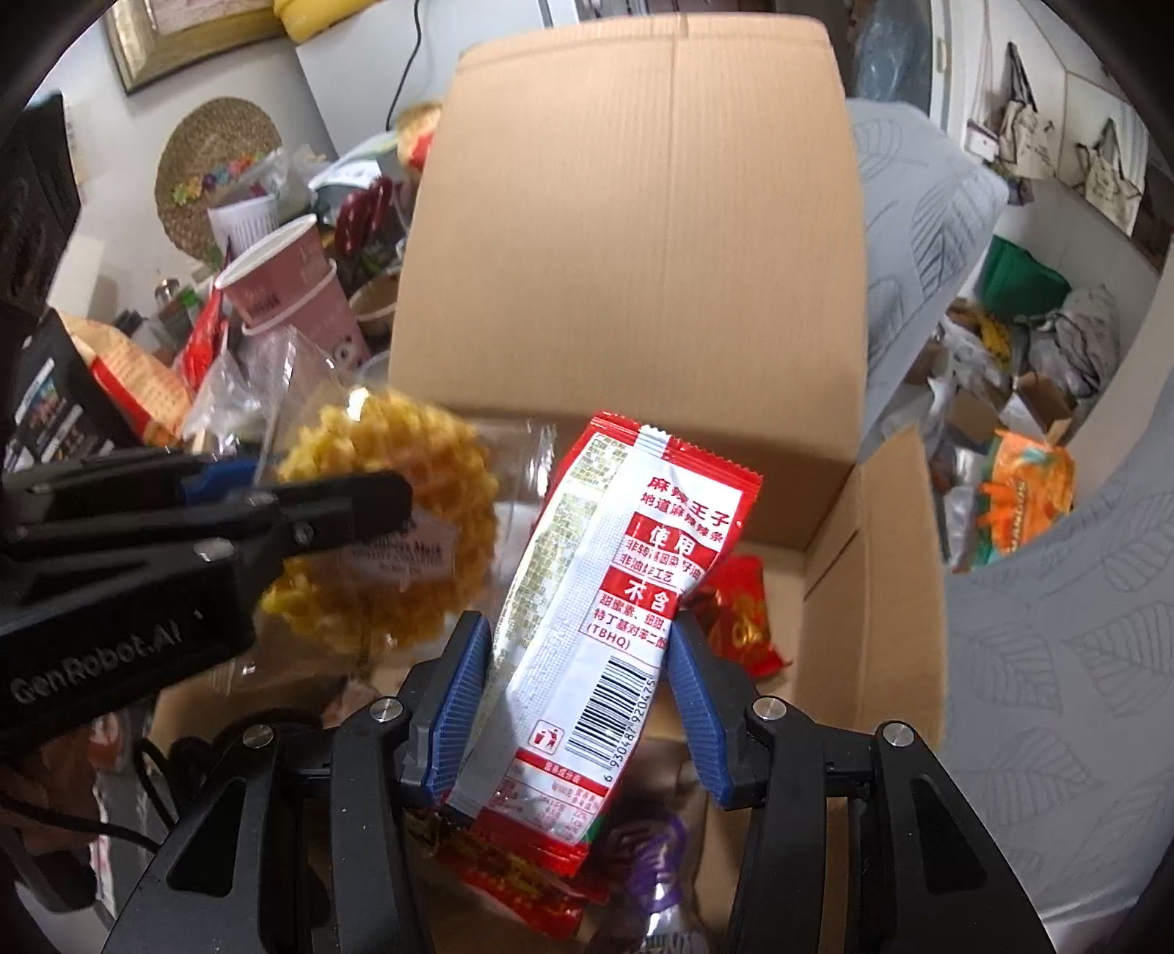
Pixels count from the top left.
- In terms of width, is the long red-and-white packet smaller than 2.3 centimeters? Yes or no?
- No.
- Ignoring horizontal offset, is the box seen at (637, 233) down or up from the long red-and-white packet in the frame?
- Up.
